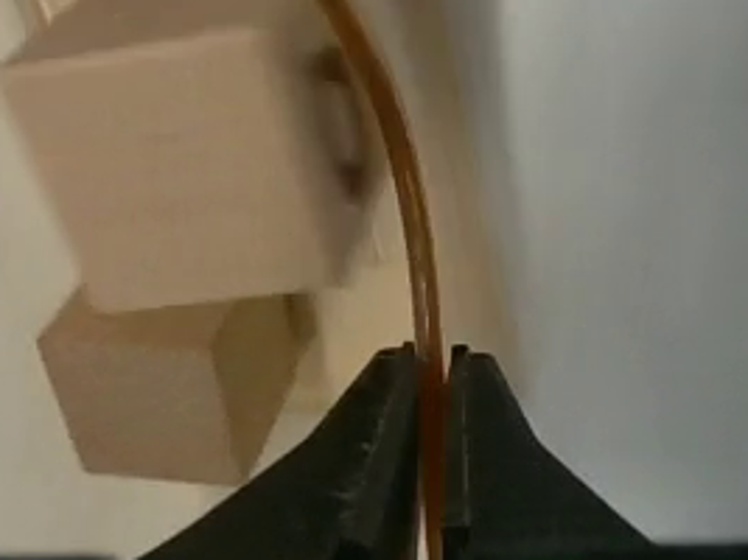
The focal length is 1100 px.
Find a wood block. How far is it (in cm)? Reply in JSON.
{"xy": [172, 393], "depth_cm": 17.2}
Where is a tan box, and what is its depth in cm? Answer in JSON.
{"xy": [183, 119], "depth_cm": 13.8}
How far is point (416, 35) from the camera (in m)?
0.17
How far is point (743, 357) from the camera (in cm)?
18.2
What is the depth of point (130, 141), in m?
0.14
